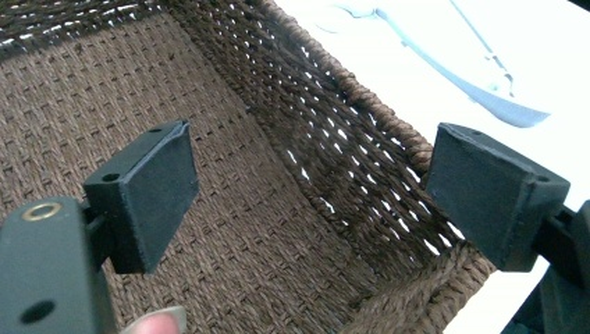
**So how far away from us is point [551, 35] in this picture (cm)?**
I'd say 42.1 cm.

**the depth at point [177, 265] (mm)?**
Its depth is about 202 mm.

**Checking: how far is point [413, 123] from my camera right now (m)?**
Roughly 0.300 m.

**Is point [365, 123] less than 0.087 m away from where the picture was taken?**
No

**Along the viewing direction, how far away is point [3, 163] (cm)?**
Estimated at 22.4 cm.

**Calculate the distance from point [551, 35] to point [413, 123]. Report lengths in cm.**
The distance is about 30.5 cm.

